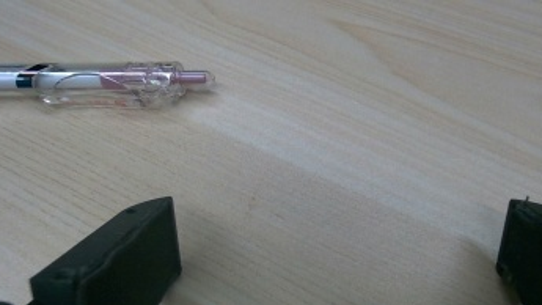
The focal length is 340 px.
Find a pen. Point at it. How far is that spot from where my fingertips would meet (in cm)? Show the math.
Where the fingertips would meet: at (334, 208), depth ≈ 11.2 cm
Pen: at (137, 85), depth ≈ 11.7 cm
Forward = object depth − fingertip depth = 11.7 − 11.2 = 0.5 cm
Right of the fingertips ≈ -6.8 cm
Down from the fingertips ≈ -4.2 cm
Straight-line distance = √(forward² + right² + down²) = √(0.5² + (-6.8)² + (-4.2)²) = 8.0 cm
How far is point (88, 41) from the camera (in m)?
0.139
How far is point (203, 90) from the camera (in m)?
0.127
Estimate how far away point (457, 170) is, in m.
0.112
